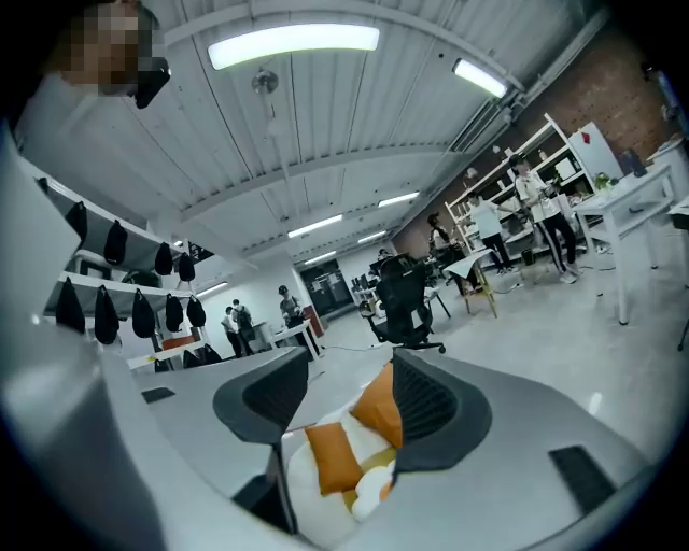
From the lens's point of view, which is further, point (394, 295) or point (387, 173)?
point (387, 173)

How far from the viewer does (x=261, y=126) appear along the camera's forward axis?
1.318m

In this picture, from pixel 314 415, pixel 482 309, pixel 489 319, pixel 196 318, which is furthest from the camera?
pixel 482 309

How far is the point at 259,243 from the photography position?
3.857m

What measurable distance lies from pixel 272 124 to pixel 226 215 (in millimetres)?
1914

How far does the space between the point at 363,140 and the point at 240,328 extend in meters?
5.023

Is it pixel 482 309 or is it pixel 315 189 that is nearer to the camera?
pixel 482 309

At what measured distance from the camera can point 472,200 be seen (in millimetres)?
2394

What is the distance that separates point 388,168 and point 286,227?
103.78 inches

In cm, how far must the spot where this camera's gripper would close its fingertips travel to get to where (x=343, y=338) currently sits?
376.5

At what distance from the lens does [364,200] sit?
13.131 ft

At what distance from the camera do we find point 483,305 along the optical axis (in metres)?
1.841

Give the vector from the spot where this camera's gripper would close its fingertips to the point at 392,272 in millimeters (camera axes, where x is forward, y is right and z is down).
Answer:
(1152, 373, -25)

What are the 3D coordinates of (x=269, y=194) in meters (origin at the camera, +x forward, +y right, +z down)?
(2.446, -1.278, -1.258)

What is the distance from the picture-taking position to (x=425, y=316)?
1370 millimetres

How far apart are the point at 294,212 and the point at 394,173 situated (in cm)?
236.1

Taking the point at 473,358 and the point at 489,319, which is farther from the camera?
the point at 489,319

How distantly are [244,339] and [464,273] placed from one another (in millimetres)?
4978

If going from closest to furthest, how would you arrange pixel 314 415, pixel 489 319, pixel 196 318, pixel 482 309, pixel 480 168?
1. pixel 196 318
2. pixel 314 415
3. pixel 489 319
4. pixel 482 309
5. pixel 480 168

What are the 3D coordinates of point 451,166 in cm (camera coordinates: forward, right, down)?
(333.0, 270.0, -263.8)

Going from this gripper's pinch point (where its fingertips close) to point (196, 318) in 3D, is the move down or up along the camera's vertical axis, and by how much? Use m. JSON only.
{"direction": "down", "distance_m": 0.344}

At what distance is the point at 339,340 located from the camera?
3.479m

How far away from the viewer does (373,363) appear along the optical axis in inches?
73.86

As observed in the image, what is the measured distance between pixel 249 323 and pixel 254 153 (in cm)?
404.8

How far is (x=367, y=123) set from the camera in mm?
1778

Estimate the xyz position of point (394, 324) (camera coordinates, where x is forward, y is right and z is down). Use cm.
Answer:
(136.9, 43.0, 49.0)

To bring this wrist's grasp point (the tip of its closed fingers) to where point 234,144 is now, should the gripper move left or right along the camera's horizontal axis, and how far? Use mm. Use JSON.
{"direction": "left", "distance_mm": 1263}
